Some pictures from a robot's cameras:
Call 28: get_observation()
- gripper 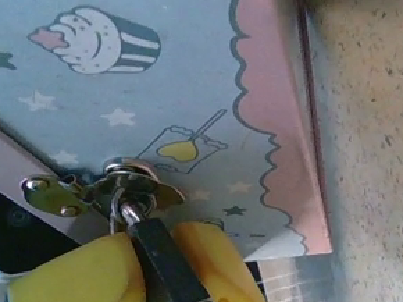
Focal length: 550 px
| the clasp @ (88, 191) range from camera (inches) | 5.1 |
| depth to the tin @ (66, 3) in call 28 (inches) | 3.4 |
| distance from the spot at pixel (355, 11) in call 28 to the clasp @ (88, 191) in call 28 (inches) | 4.6 |
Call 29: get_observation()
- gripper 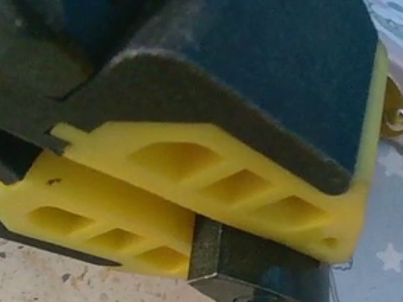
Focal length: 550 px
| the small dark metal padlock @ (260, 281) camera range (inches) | 3.5 |
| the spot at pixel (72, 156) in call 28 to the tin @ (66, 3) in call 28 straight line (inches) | 1.7 |
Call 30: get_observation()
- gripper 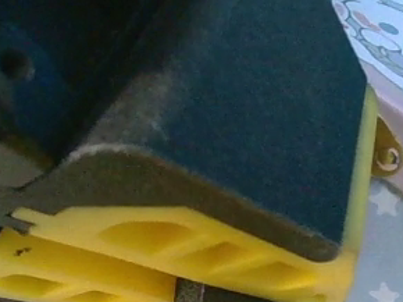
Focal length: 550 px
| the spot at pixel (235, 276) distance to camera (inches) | 3.0 |
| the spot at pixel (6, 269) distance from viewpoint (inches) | 2.9 |
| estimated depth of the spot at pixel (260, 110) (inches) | 2.5 |
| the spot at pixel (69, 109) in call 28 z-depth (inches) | 4.2 |
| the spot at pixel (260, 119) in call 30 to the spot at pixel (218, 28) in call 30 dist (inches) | 0.4 |
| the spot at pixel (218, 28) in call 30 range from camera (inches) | 2.5 |
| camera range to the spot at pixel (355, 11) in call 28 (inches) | 7.6 |
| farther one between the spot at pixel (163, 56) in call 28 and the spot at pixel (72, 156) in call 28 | spot at pixel (72, 156) in call 28 |
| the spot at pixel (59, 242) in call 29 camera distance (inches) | 3.8 |
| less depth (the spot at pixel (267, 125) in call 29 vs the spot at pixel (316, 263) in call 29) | spot at pixel (267, 125) in call 29 |
